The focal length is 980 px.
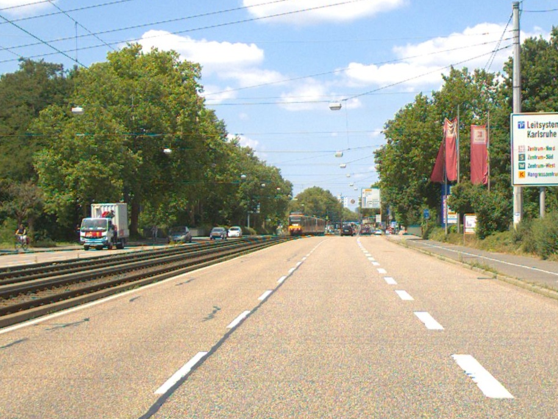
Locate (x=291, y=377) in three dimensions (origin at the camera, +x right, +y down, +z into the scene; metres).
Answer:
(0.13, 1.58, 9.73)

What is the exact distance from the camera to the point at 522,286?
76.4 ft

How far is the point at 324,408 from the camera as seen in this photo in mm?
8119

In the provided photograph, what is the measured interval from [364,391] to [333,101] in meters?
47.6

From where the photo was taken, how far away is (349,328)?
14.1 m

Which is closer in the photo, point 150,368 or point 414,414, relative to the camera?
point 414,414

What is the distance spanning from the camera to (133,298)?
19.5 meters

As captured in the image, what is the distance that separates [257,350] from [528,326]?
477 cm

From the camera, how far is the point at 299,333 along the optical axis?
13.6 meters

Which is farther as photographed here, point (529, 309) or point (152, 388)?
point (529, 309)

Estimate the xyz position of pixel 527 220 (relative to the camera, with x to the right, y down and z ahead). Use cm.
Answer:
(1169, 48, 4553)

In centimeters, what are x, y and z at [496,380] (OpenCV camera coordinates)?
(208, 156, 931)

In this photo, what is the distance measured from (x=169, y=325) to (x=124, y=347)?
2466mm

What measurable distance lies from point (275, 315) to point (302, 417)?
8491mm

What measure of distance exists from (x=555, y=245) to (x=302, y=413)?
30828 mm

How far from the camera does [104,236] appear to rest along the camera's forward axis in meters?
71.4

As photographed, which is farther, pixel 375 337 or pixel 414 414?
pixel 375 337

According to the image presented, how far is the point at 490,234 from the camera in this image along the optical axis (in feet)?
169

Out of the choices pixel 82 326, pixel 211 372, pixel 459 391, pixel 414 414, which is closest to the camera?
pixel 414 414

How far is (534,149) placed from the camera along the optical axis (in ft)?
137

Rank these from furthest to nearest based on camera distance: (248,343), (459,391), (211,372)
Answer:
(248,343)
(211,372)
(459,391)

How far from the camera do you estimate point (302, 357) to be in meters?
11.1

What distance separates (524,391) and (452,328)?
17.2ft
